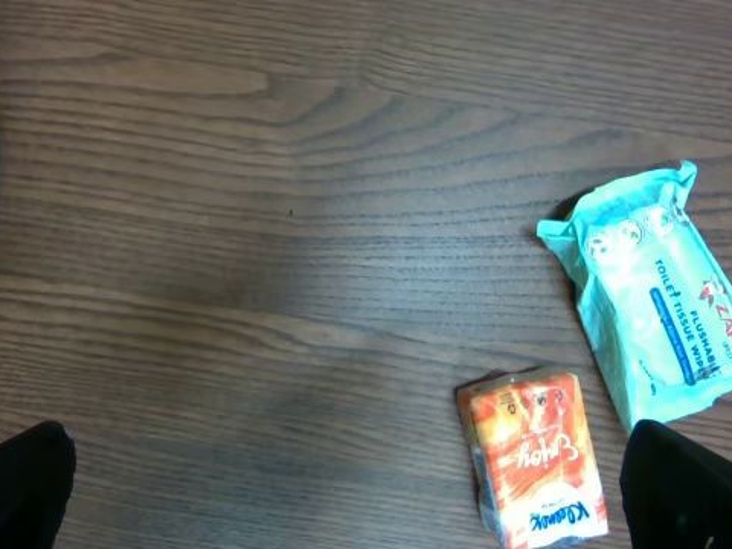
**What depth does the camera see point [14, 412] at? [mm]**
Approximately 239 millimetres

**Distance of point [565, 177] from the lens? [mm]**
Approximately 265 millimetres

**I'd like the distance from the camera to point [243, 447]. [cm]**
Approximately 24.7 centimetres

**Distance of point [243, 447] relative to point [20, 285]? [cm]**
Approximately 14.1 centimetres

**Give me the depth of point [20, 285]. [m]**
Approximately 0.241 metres

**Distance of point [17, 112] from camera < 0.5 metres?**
Yes

